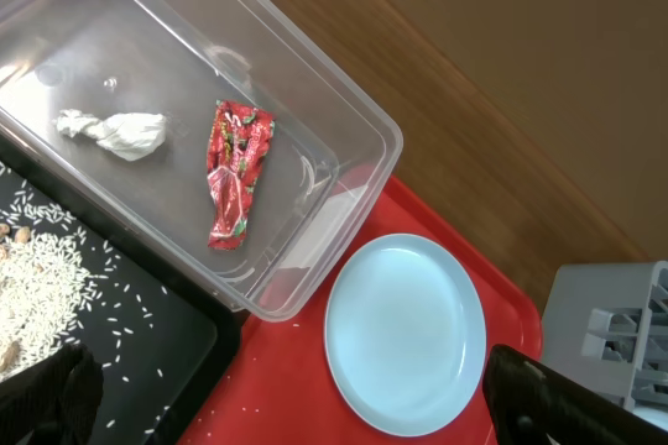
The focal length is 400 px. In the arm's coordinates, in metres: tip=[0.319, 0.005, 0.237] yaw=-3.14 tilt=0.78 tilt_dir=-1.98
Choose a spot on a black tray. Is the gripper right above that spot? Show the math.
Black tray: at (188, 345)
Spot straight below the gripper: (174, 334)
Error right in the image ≈ 0.011 m
Error up in the image ≈ -0.009 m
Image right, in the arm's axes = (cos(yaw), sin(yaw)) = (cos(-3.14), sin(-3.14)) = (-1.000, -0.002)
Image up, in the arm's axes = (-sin(yaw), cos(yaw)) = (0.002, -1.000)
Move = error right × image right + error up × image up = 0.011 × (-1.000, -0.002) + (-0.009) × (0.002, -1.000) = (-0.011, 0.009) m
New position = tip + move = (0.319, 0.005) + (-0.011, 0.009) = (0.308, 0.014) m
Length of the move = √((-0.011)² + 0.009²) = 0.014 m
Lined up (within 0.02 m)? 0.014 < 0.02, so yes
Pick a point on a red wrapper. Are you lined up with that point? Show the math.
Red wrapper: at (244, 125)
Spot straight below the gripper: (174, 334)
Error right in the image ≈ 0.044 m
Error up in the image ≈ 0.183 m
Image right, in the arm's axes = (cos(yaw), sin(yaw)) = (cos(-3.14), sin(-3.14)) = (-1.000, -0.002)
Image up, in the arm's axes = (-sin(yaw), cos(yaw)) = (0.002, -1.000)
Move = error right × image right + error up × image up = 0.044 × (-1.000, -0.002) + 0.183 × (0.002, -1.000) = (-0.044, -0.183) m
New position = tip + move = (0.319, 0.005) + (-0.044, -0.183) = (0.275, -0.178) m
Length of the move = √((-0.044)² + (-0.183)²) = 0.188 m
Lined up (within 0.02 m)? 0.188 ≥ 0.02, so no
